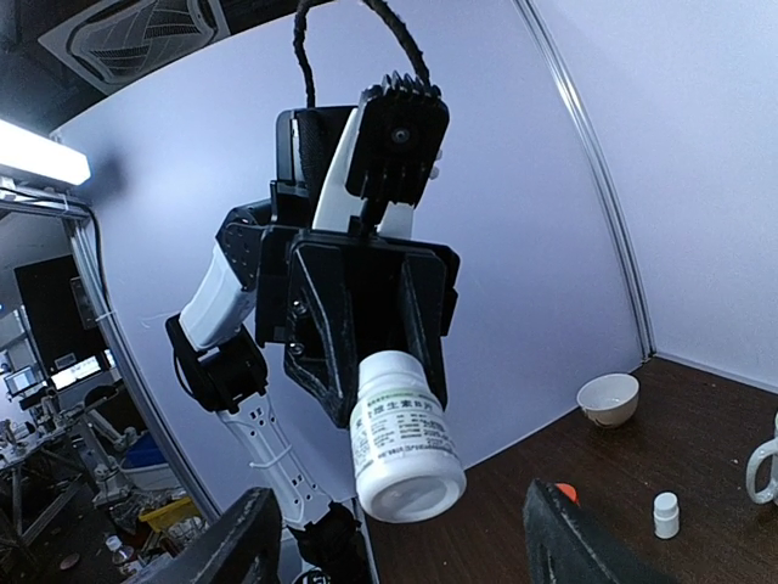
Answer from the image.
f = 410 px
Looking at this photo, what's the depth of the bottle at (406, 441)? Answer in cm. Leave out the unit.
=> 10.2
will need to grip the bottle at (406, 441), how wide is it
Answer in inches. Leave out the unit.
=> 1.1
